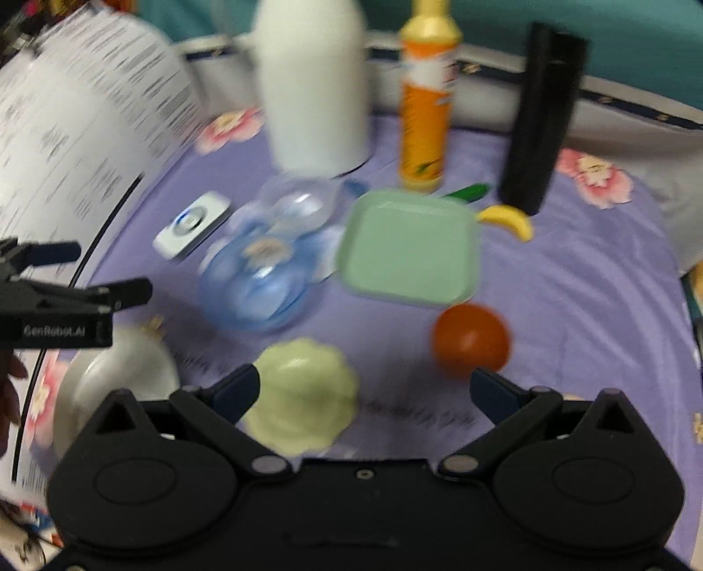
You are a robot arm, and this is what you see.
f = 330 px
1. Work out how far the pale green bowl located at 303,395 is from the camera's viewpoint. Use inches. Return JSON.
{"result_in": 9.8}
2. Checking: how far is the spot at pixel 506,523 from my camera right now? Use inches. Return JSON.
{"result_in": 1.5}
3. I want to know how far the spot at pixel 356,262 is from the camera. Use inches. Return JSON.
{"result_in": 13.0}
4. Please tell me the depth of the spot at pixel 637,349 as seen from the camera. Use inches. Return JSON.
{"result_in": 9.9}
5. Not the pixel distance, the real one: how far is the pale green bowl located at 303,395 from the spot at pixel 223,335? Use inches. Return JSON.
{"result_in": 4.0}
